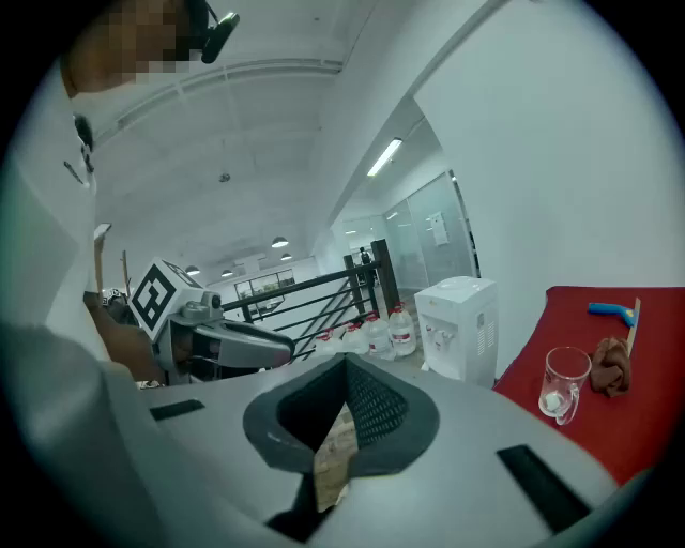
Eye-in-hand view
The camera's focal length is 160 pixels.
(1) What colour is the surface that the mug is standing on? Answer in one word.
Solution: Red
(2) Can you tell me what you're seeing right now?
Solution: I see a bright white indoor space with a table holding a glass mug, a brown cloth and a blue-handled tool, next to a water dispenser, some large bottles and a dark railing.
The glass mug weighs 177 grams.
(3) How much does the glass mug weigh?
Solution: The glass mug weighs 177 grams.
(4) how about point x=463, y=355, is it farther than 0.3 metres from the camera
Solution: yes
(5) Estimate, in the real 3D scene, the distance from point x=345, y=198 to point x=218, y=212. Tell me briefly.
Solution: About 3.30 metres.
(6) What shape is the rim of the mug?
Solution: Round
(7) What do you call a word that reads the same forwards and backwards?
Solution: A palindrome
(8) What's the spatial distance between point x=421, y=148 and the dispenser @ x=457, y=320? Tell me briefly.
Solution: I get 3.64 metres.
